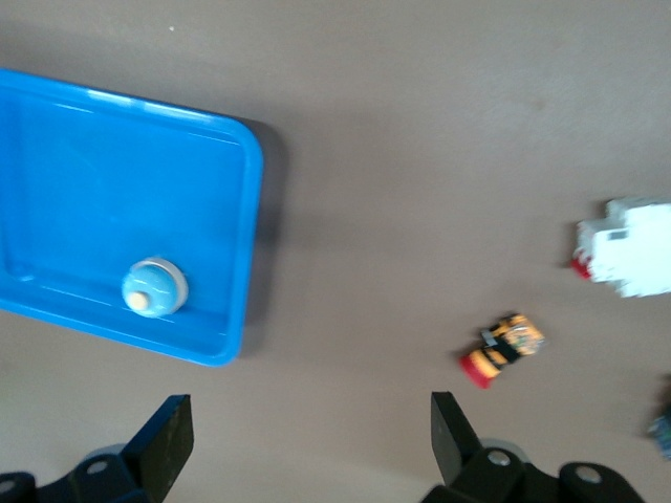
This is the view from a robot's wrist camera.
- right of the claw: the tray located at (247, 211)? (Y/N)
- N
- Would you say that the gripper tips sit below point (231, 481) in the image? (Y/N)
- N
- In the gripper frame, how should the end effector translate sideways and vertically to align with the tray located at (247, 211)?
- 70 mm to the left, 73 mm up
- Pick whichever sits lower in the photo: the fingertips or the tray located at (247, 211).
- the fingertips
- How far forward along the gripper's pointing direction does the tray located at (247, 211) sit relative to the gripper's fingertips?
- 222 mm
